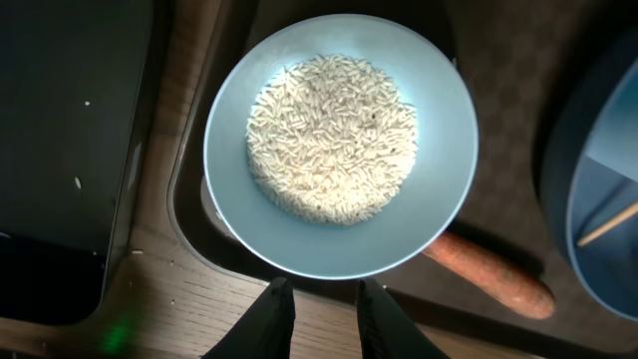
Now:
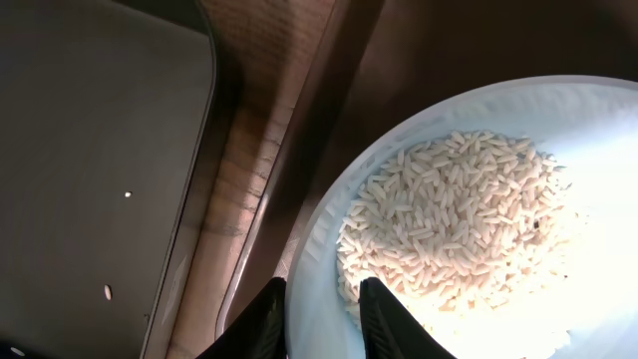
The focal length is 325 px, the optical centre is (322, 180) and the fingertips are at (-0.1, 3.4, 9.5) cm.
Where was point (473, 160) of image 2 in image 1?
[330, 74]
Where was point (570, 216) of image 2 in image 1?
[395, 110]
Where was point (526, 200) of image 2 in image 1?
[366, 100]
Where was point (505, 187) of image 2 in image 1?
[352, 92]
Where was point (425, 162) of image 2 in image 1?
[299, 76]
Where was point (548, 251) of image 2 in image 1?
[381, 133]
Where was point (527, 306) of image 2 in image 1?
[369, 168]
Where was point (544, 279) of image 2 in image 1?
[379, 151]
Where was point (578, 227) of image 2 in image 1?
[401, 117]
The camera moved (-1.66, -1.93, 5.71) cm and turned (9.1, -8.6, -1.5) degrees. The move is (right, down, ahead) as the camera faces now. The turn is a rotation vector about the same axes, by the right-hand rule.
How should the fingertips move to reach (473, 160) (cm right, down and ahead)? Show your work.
Match in image 1: (330, 74)
Lens distortion: small
Without the rotation = (330, 74) rotated by (-9.1, 8.6, 1.5) degrees = (380, 129)
Shift in x = 380 − 473 = -93 px
Pixels from centre = 380 − 322 = 58 px
Depth = (focal length × move right − pixels from centre × move ahead) ÷ shift = (325 × (-1.66) − 58 × 5.71) ÷ (-93) = (-539.5 − 331.18) ÷ (-93) = -870.68 ÷ (-93) = 9.4 cm
Right of the camera = (x − centre x) × depth ÷ focal length = (473 − 322) × 9.4 ÷ 325 = 4.4 cm
Down from the camera = (y − centre y) × depth ÷ focal length = (160 − 180) × 9.4 ÷ 325 = -0.6 cm
Offset = (right, down, depth) − fingertips = (4.4, -0.6, 9.4) − (-0.1, 3.4, 9.5) = (4.5, -4.0, -0.1) cm
Between the fingers? no
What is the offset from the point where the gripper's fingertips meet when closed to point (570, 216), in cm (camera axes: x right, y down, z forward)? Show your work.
Match in image 1: (395, 110)
Lens distortion: small
Without the rotation = (395, 110) rotated by (-9.1, 8.6, 1.5) degrees = (448, 163)
Shift in x = 448 − 570 = -122 px
Pixels from centre = 448 − 322 = 126 px
Depth = (focal length × move right − pixels from centre × move ahead) ÷ shift = (325 × (-1.66) − 126 × 5.71) ÷ (-122) = (-539.5 − 719.46) ÷ (-122) = -1258.96 ÷ (-122) = 10.3 cm
Right of the camera ≈ 8.0 cm
Down from the camera ≈ 1.2 cm
Offset = (right, down, depth) − fingertips = (8.0, 1.2, 10.3) − (-0.1, 3.4, 9.5) = (8.1, -2.2, 0.8) cm
Between the fingers? no
